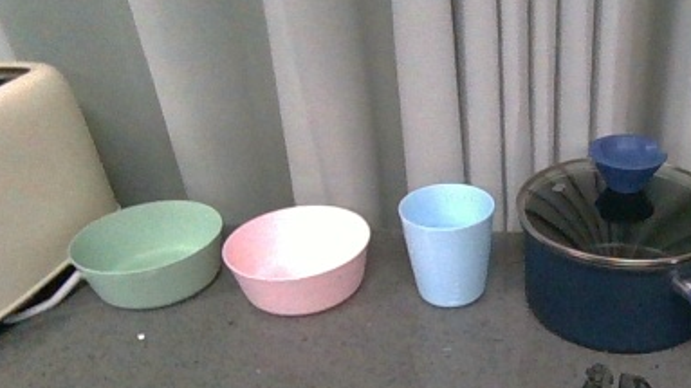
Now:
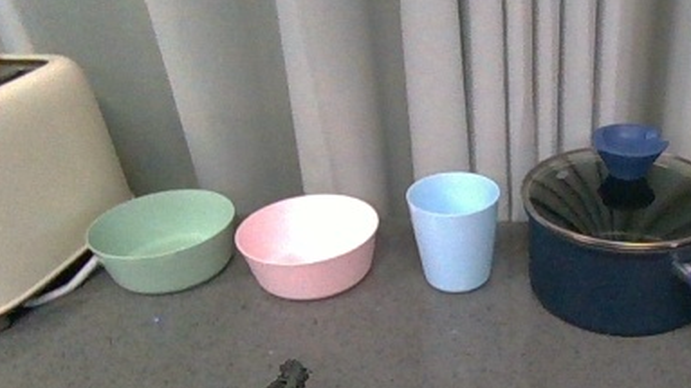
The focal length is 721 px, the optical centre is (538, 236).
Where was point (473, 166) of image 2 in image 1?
[467, 174]
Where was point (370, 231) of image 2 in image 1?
[362, 245]
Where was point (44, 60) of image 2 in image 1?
[25, 68]
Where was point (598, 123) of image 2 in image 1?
[595, 132]
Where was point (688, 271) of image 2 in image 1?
[688, 288]
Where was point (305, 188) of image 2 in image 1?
[295, 197]
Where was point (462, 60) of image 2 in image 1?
[456, 68]
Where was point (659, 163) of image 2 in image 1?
[658, 174]
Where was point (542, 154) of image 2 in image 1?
[538, 162]
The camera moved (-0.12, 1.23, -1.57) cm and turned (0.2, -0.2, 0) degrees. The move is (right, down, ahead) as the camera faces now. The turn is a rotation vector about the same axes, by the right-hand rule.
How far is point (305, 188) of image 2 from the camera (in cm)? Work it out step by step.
Same point in image 1: (295, 197)
Lens distortion: small
Corrected for the turn = (295, 197) rotated by (-0.2, 0.2, 0) degrees = (298, 200)
Shift in y = 200 - 188 = 12 px
Pixels from centre = 200 - 236 = -36 px
Depth = (focal length * move down - pixels from centre * move ahead) / shift = (721 * 1.23 - (-36) * (-1.57)) / 12 = (886.83 - 56.52) / 12 = 830.31 / 12 = 69.2 cm
